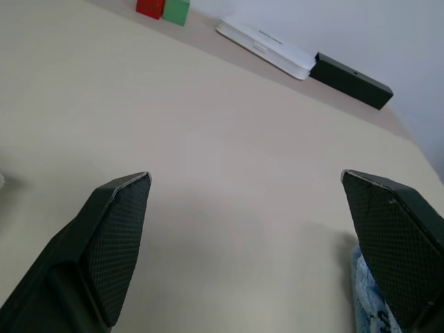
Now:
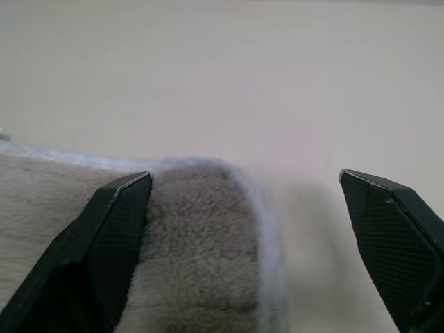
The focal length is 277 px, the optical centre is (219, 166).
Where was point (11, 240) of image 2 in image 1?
out of view
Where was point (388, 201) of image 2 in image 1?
on the gripper
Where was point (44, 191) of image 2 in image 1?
out of view
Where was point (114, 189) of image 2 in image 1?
on the gripper
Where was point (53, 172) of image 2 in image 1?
out of view
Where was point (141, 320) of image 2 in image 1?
out of view
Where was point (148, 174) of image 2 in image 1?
on the gripper
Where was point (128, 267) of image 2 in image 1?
on the gripper
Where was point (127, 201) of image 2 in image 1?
on the gripper
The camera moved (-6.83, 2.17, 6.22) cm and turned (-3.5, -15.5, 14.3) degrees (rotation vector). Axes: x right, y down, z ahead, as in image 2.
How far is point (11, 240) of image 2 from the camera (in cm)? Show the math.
Match in image 1: out of view, so can't triangulate
Estimated depth ≈ 8.8 cm
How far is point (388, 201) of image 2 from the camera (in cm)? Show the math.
Match in image 1: it moves with the camera, so can't triangulate
Estimated depth ≈ 7.2 cm
